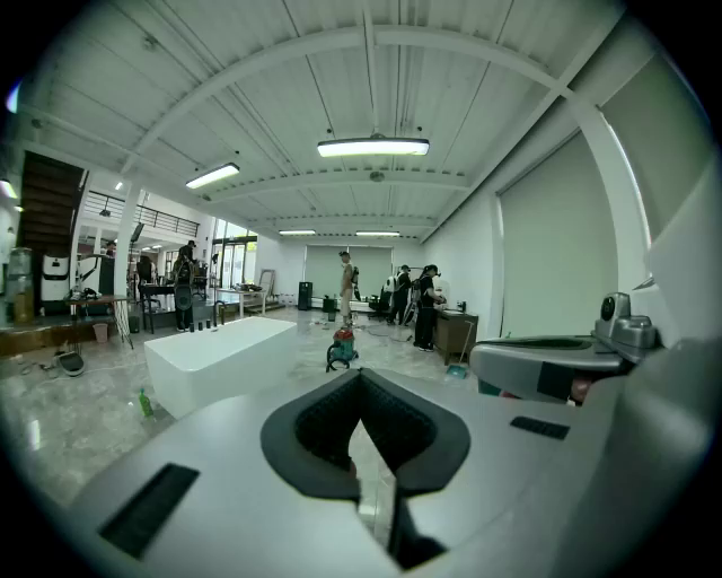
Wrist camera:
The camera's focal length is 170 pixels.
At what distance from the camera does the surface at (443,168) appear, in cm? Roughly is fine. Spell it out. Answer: two hundred twenty-one centimetres
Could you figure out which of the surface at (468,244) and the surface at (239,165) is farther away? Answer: the surface at (468,244)
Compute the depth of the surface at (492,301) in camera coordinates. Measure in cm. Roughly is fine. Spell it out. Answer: two hundred seven centimetres
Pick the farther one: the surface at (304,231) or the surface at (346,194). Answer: the surface at (304,231)
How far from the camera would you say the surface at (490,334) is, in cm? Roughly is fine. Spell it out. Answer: two hundred seven centimetres
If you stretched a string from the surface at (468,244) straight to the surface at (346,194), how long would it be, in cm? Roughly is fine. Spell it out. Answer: two hundred sixty centimetres
